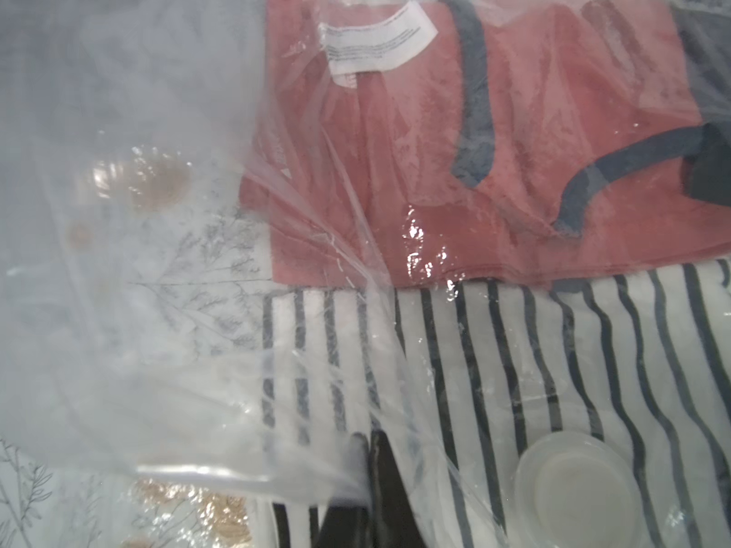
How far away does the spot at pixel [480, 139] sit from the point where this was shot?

Roughly 16.5 centimeters.

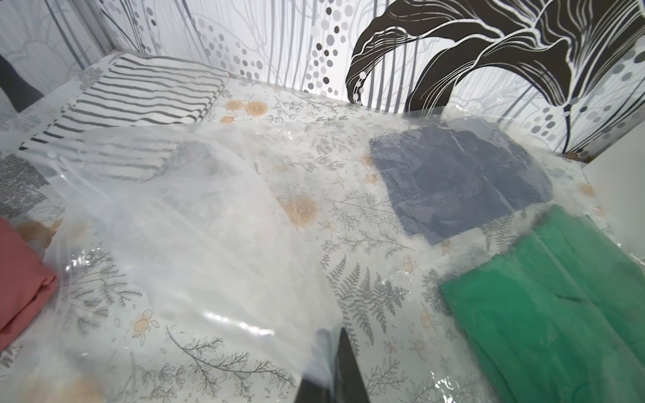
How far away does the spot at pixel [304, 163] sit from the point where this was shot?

Roughly 38.5 centimeters.

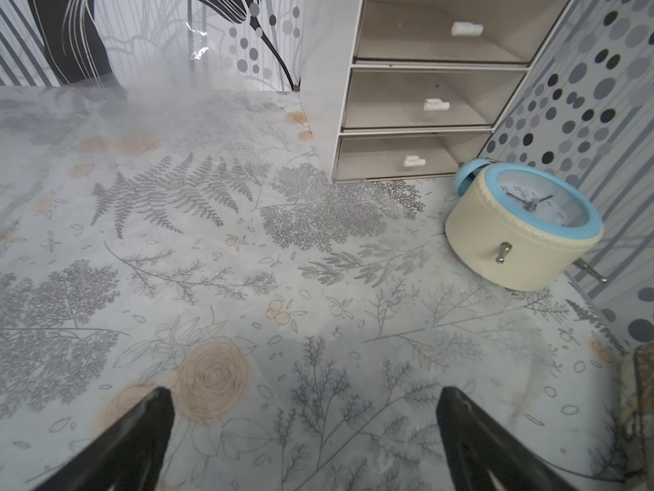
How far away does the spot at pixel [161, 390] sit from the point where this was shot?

Roughly 8.5 centimeters.

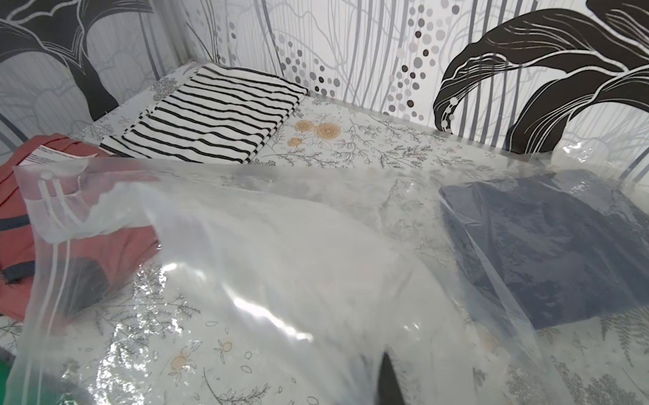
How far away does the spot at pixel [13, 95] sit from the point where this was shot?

Roughly 52.7 centimeters.

